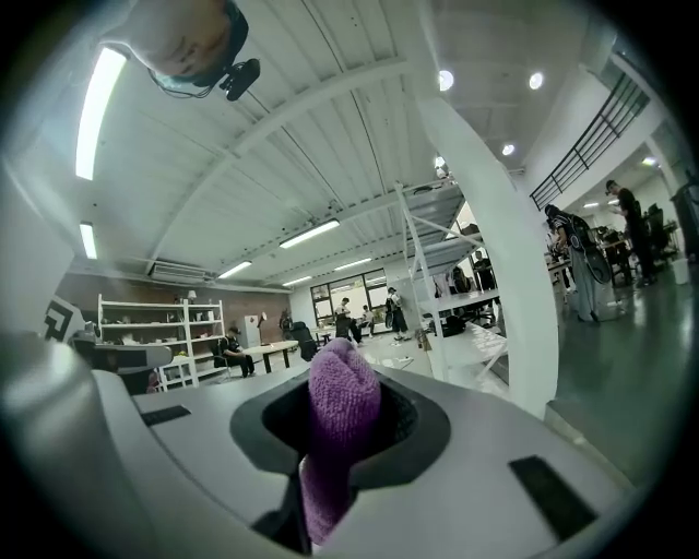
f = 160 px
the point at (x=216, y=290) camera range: 4.22 metres
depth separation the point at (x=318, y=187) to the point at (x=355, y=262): 2.87 metres
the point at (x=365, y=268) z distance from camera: 5.47 metres
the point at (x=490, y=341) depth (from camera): 1.06 metres
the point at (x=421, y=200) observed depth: 1.18 metres
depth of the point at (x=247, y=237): 2.87 metres
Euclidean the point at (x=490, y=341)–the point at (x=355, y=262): 4.19 metres
